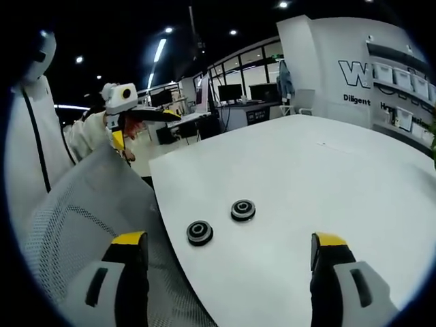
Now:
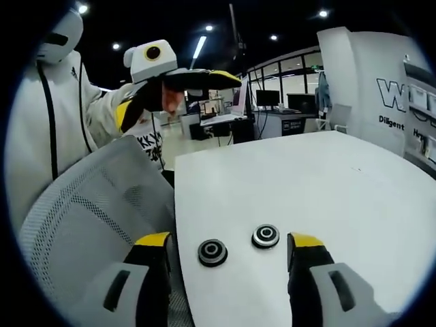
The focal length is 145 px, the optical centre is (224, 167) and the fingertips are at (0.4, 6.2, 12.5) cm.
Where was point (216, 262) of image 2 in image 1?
[204, 240]
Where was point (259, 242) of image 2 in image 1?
[238, 215]
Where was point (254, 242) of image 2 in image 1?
[233, 217]
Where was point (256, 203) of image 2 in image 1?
[230, 185]
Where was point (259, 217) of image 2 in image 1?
[235, 196]
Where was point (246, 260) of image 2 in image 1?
[230, 234]
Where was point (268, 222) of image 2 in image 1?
[243, 198]
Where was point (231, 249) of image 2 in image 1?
[215, 226]
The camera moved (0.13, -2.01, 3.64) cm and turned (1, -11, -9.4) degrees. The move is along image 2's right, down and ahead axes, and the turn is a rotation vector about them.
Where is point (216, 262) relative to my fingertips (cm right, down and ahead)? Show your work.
In image 1: (204, 240)
Lens distortion: too large to triangulate
Depth by eye ≈ 17.0 cm
Right of the camera ≈ -1.1 cm
Down from the camera ≈ 13.3 cm
Offset = (right, down, depth) - fingertips = (-1.1, 13.3, 17.0) - (0.4, 6.2, 12.5) = (-1.5, 7.1, 4.5) cm
Between the fingers? no
